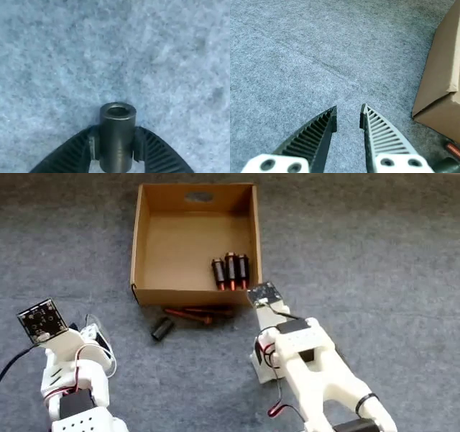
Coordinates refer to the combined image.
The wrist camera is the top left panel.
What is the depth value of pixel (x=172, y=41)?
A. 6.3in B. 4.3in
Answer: B
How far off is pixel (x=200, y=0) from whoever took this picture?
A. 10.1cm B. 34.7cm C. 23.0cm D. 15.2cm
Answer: A
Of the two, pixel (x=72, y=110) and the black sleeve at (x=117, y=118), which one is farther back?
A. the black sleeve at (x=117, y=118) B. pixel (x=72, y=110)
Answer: B
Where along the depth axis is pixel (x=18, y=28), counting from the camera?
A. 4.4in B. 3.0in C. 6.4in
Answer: A
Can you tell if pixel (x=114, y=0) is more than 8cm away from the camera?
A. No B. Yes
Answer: B
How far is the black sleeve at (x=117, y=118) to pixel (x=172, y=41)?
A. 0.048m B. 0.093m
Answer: A
